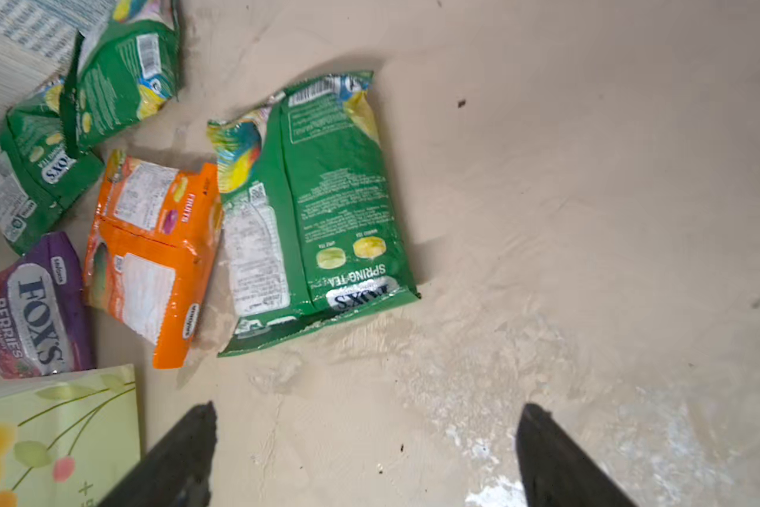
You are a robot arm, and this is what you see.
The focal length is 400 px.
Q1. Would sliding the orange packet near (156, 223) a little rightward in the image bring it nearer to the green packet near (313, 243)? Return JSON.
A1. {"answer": "yes"}

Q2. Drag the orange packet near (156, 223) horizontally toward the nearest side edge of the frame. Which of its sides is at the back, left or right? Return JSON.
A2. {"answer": "right"}

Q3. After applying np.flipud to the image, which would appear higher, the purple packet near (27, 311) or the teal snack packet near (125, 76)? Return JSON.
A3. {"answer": "the purple packet"}

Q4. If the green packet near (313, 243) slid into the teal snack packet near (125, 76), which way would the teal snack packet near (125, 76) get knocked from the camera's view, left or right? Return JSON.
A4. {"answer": "left"}

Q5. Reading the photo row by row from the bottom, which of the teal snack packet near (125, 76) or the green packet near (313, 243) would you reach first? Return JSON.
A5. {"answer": "the green packet"}

